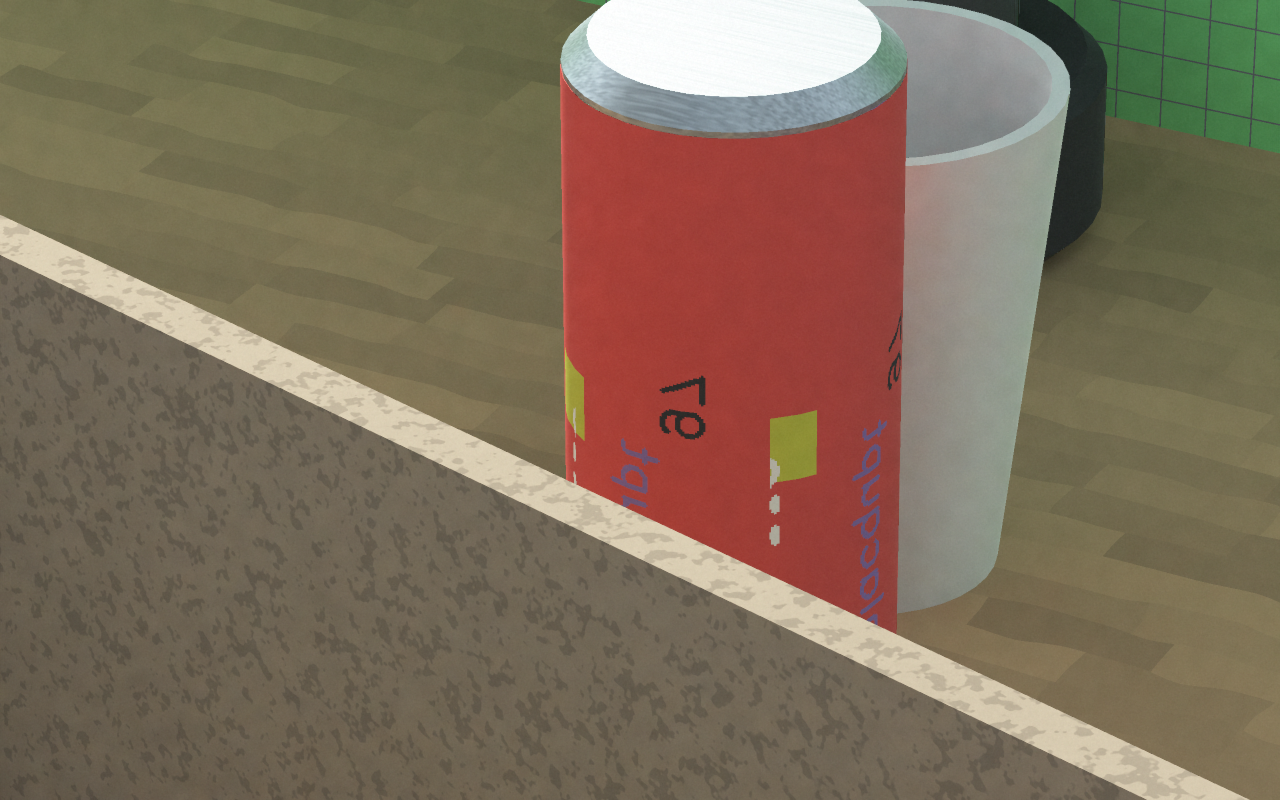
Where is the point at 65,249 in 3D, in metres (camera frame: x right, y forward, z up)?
(-0.072, 0.689, 0.019)

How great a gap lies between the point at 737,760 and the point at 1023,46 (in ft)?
1.09

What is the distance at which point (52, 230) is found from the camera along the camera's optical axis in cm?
107.4

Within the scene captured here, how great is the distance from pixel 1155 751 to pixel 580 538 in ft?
0.97

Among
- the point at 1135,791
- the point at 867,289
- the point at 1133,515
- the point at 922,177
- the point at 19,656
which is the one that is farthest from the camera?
the point at 1133,515

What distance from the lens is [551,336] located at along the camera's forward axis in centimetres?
103.4

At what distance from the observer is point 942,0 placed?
1.03 m

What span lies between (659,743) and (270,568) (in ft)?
0.21

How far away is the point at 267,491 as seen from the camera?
666 millimetres

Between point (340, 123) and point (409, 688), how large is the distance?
0.47m

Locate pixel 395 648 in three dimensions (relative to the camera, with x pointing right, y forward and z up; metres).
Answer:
(-0.029, 0.659, -0.030)

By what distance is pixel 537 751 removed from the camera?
64.7cm

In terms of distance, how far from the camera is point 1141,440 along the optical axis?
3.271 ft

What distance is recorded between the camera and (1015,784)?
59.0 cm

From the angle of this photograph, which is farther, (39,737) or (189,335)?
(39,737)

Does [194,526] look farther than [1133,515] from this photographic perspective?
No

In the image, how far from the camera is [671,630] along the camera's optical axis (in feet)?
2.04
